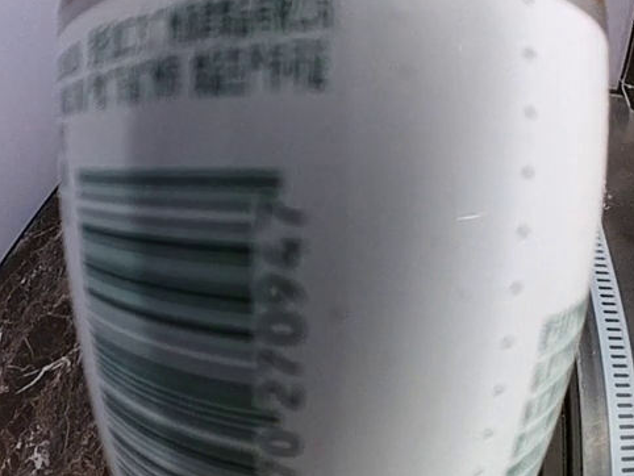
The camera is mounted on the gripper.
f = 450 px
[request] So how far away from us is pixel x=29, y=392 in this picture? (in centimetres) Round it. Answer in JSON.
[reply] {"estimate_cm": 42}
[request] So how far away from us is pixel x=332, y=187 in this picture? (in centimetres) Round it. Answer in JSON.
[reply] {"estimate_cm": 5}
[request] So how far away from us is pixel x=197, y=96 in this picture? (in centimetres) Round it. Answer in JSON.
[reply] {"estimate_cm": 5}
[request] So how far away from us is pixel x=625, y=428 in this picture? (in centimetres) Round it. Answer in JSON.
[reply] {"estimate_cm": 33}
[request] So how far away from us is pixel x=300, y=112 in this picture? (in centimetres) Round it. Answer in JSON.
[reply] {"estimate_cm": 4}
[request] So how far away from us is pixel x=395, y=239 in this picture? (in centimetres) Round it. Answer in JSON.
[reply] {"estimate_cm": 5}
